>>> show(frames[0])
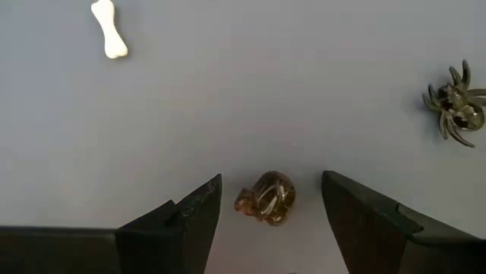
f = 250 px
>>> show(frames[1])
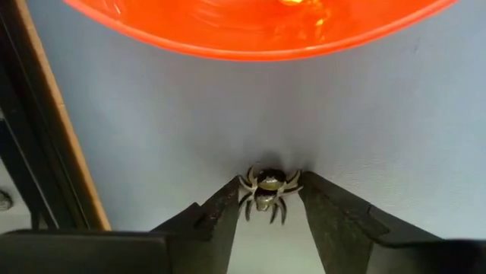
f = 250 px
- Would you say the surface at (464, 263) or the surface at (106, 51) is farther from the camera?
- the surface at (106, 51)
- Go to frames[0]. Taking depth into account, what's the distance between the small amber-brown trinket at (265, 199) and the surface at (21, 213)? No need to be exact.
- 12 cm
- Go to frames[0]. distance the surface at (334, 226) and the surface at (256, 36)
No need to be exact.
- 9 cm
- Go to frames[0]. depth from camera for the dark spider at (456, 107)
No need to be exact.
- 10 cm
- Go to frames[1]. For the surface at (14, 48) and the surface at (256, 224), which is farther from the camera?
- the surface at (256, 224)
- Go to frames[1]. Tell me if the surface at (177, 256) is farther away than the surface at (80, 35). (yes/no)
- no
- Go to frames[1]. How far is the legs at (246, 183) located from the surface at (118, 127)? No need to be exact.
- 6 cm
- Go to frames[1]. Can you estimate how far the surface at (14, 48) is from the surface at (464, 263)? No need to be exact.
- 13 cm
